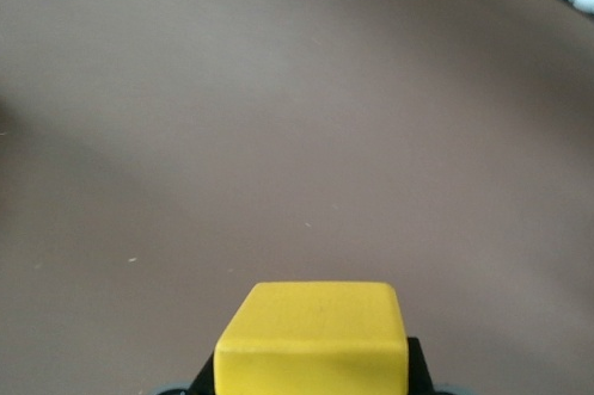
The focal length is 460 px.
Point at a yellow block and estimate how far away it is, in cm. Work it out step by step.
Position in the image: (310, 359)
Opposite edges: (215, 380), (406, 380)
Size in pixels = 406 - 215 = 191 px
True size ~ 5.0 cm
Distance from the camera = focal length * true size / size in pixels = 460 * 5.0 / 191 = 12.0 cm
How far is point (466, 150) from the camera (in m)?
0.472
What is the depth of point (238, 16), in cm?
46.8
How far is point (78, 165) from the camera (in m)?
0.483
